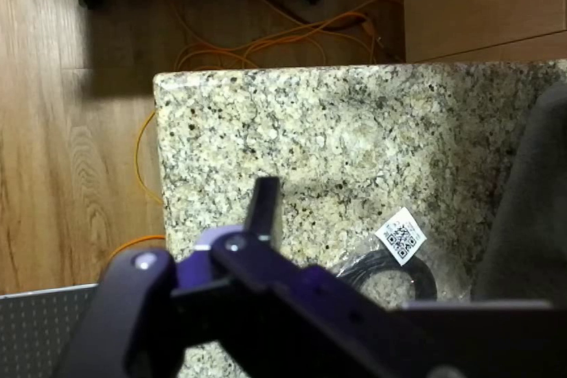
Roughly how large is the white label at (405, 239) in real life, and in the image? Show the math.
True span ~ 4.9 cm
Opposite edges: (389, 220), (415, 251)
Span in pixels = sqrt((415 - 389)**2 + (251 - 220)**2) = 40 px
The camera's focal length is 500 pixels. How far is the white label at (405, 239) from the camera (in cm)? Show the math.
Distance from the camera = focal length * true span / span in pixels = 500 * 4.9 / 40 = 61.2 cm
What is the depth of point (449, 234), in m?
0.63
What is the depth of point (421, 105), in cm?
60.9
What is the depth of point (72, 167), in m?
1.31
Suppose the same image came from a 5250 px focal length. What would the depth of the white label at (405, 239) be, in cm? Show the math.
Distance from the camera = focal length * true span / span in pixels = 5250 * 4.9 / 40 = 643.1 cm
